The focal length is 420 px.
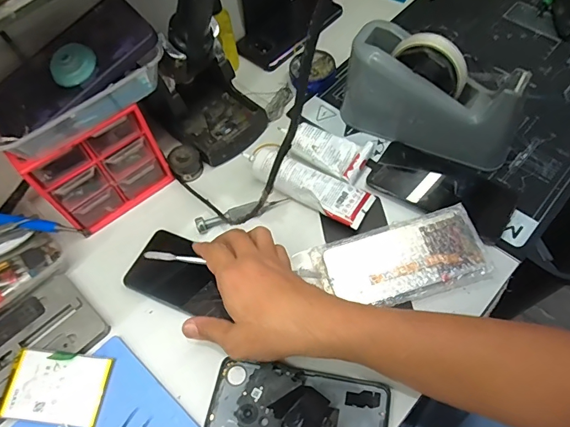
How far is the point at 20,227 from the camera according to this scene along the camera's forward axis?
456mm

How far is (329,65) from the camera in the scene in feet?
1.950

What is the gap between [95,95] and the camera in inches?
16.23

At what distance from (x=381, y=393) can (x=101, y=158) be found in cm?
36.4

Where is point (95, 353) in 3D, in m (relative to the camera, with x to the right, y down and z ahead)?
(-0.185, 0.139, 0.406)

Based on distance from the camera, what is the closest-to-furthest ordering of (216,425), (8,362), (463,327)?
(463,327) → (216,425) → (8,362)

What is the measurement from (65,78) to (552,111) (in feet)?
1.820

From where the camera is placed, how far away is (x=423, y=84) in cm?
47.2

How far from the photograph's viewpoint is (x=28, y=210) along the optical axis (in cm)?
48.6

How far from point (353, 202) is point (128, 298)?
0.264 meters

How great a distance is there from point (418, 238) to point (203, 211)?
0.791ft

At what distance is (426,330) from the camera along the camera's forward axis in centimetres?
31.6

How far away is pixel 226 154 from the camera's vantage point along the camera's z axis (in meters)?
0.529

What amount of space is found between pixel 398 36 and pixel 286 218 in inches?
9.40

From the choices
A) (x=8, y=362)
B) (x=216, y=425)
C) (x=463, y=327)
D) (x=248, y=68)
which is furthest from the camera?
(x=248, y=68)

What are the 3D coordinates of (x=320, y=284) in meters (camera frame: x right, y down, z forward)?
(0.037, 0.076, 0.432)

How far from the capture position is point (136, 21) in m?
0.429

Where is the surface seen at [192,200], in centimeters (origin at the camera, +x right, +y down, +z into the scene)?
(-10.6, -1.1, 50.0)

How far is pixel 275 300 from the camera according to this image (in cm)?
33.3

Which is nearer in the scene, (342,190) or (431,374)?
(431,374)

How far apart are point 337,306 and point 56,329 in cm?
29.2

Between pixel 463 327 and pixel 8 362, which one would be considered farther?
pixel 8 362

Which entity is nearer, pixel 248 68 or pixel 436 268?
pixel 436 268
